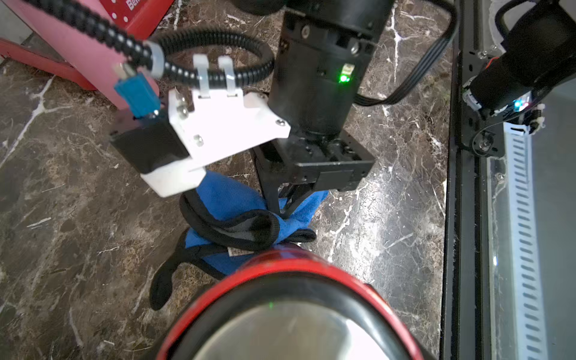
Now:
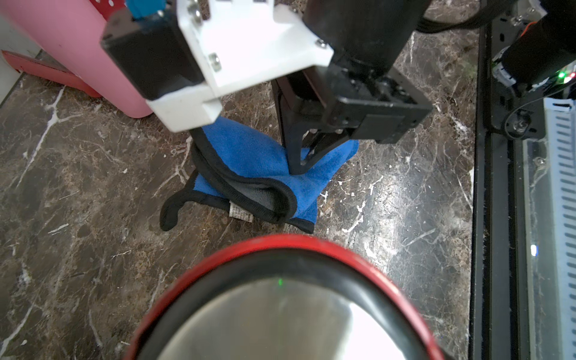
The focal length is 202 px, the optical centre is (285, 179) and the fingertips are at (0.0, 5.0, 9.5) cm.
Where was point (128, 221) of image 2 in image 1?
[117, 217]
